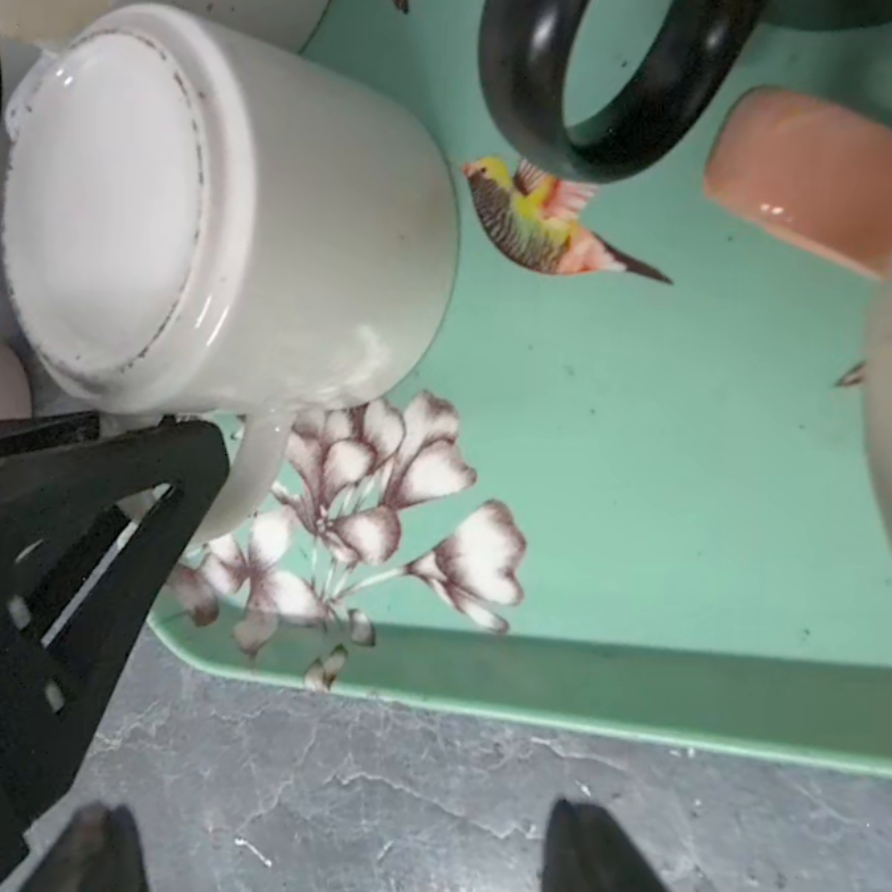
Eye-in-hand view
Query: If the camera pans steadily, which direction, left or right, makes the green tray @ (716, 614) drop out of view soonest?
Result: left
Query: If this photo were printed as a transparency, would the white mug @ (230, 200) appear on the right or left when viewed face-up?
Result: left
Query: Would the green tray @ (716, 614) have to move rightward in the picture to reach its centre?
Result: no
